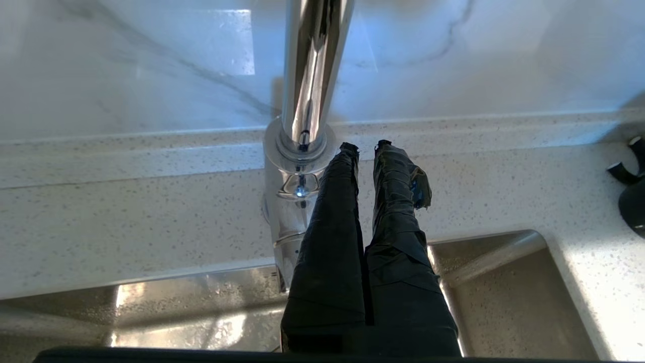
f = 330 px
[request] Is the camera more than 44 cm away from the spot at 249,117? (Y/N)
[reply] N
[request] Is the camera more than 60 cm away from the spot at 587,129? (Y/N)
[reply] N
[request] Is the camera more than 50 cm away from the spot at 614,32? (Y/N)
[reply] N
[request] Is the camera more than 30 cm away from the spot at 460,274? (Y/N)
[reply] Y
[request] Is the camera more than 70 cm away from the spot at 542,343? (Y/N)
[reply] N
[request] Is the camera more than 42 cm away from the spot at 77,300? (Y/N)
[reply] N
